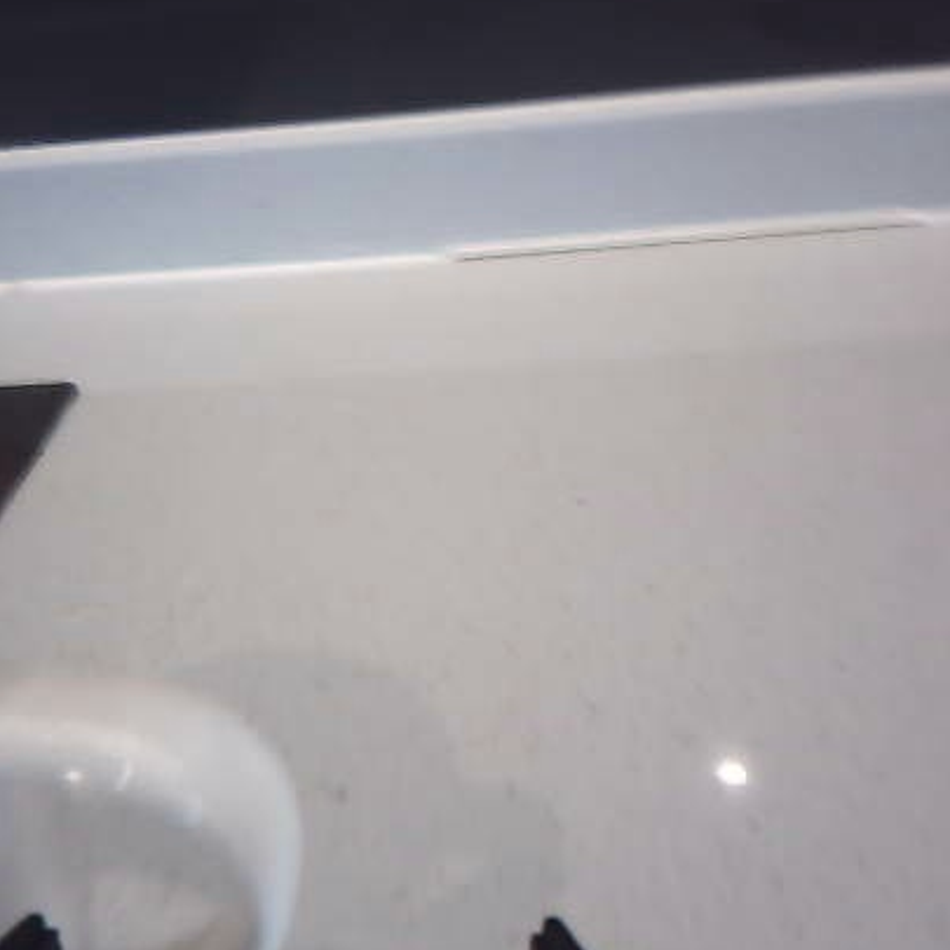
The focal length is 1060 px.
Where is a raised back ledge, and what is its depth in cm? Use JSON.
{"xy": [578, 160], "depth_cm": 43.9}
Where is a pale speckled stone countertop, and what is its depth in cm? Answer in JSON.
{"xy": [693, 594], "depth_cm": 26.3}
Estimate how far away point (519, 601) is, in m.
0.266
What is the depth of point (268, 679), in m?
0.251
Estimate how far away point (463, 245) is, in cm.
45.9
